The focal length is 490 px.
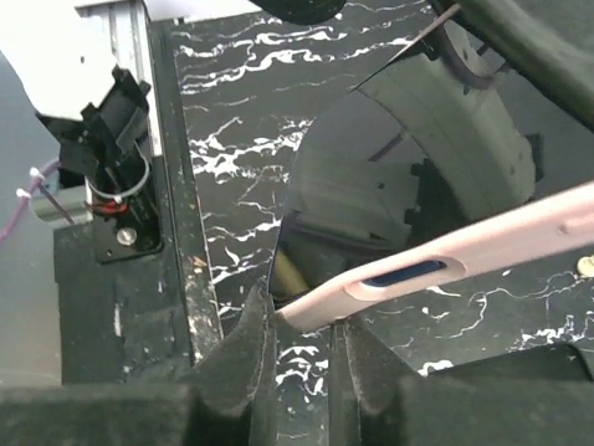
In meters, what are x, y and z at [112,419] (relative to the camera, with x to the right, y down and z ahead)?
(-0.012, 0.013, 0.033)

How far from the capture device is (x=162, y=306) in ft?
1.59

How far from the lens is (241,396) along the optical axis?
0.232 ft

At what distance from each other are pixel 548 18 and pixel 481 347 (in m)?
0.42

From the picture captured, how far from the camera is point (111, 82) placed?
425mm

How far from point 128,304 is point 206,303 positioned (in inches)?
3.06

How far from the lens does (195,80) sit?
2.066ft

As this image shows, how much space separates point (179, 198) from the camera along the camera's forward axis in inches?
21.51

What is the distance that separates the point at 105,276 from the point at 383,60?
0.43 m

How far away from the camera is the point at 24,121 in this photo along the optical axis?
60.7 cm

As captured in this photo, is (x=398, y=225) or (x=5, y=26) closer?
(x=398, y=225)

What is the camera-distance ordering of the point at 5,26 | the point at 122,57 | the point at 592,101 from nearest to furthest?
the point at 592,101 < the point at 5,26 < the point at 122,57

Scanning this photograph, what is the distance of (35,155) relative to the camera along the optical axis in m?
0.58

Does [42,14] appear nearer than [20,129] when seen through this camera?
Yes

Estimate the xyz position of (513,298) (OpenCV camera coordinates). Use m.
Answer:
(0.214, 0.075, 0.470)

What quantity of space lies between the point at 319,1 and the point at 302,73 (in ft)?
1.35

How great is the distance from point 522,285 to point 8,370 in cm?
50.1

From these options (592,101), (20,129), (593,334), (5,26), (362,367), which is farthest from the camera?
(20,129)

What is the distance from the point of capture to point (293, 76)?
627mm

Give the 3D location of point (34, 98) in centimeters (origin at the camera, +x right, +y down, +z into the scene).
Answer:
(-21.6, -10.2, 40.8)

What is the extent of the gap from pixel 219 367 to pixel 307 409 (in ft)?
1.21

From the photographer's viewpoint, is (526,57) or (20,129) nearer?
(526,57)

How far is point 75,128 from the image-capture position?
420 millimetres
